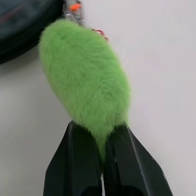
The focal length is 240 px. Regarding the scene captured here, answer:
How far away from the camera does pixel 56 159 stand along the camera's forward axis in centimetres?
7.0

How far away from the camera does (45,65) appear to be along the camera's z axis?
8.9 cm

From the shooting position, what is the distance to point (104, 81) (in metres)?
0.08

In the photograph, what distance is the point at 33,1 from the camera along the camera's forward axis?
14.6cm

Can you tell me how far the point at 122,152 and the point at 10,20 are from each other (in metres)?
0.11

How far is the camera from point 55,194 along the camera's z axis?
0.202 ft

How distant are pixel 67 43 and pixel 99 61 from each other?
0.01m

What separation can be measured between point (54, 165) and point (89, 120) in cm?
1.8

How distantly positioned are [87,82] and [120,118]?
0.02 meters

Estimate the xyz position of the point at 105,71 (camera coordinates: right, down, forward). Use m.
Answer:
(0.002, -0.009, 0.083)

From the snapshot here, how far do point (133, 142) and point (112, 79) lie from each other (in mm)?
22

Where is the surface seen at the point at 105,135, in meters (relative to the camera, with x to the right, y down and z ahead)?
(0.002, 0.012, 0.074)

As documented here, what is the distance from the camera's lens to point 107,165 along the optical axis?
0.07m

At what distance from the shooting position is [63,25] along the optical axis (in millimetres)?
91

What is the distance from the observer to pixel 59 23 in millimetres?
94

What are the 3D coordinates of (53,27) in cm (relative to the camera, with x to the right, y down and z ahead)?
(-1.8, -2.8, 9.4)

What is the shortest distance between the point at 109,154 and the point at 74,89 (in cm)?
2.5

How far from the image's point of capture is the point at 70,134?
2.95 inches
